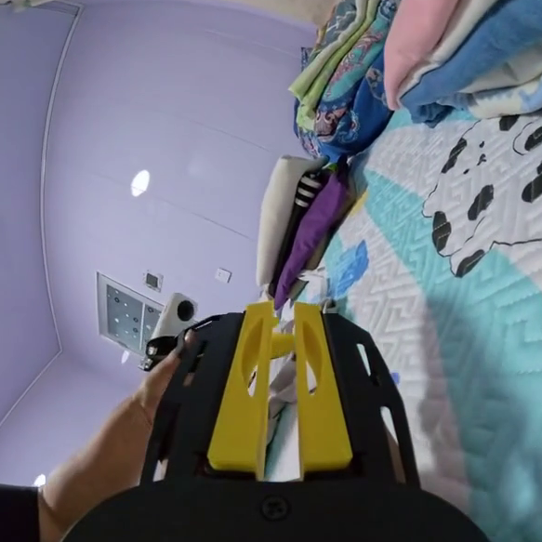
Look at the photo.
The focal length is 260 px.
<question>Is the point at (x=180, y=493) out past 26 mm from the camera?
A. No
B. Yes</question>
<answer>B</answer>
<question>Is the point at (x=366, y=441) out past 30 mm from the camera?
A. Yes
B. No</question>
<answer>A</answer>
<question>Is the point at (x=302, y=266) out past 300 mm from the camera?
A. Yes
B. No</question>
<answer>A</answer>
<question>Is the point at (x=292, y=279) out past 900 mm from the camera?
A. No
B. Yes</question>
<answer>A</answer>
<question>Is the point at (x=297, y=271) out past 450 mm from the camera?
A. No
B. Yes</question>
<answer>B</answer>
